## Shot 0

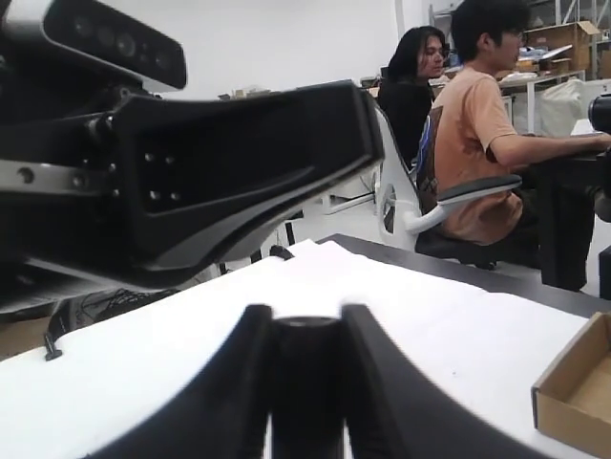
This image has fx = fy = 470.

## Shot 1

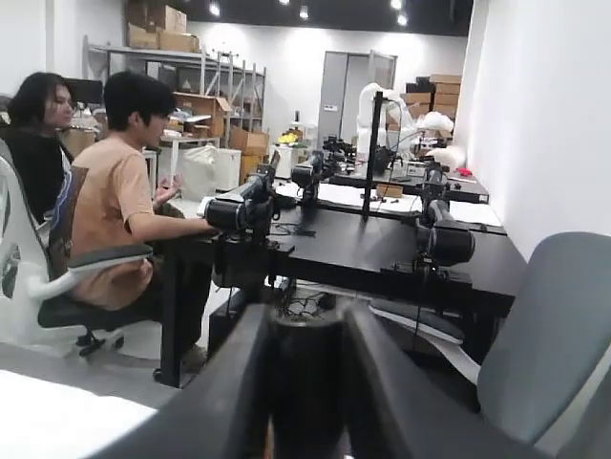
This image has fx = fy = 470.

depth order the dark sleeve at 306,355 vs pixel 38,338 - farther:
Pixel 38,338
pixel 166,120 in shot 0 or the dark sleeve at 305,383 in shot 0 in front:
The dark sleeve at 305,383 in shot 0
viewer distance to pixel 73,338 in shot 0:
27.2 inches
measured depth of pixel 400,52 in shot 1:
274.3 inches
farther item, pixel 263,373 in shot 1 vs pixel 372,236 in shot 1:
Pixel 372,236 in shot 1
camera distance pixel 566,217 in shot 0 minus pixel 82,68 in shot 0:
48.7 inches
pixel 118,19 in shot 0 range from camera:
7.8 inches
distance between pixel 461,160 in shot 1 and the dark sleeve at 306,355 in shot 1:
155.8 inches
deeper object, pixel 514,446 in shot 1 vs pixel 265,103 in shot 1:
Pixel 265,103 in shot 1
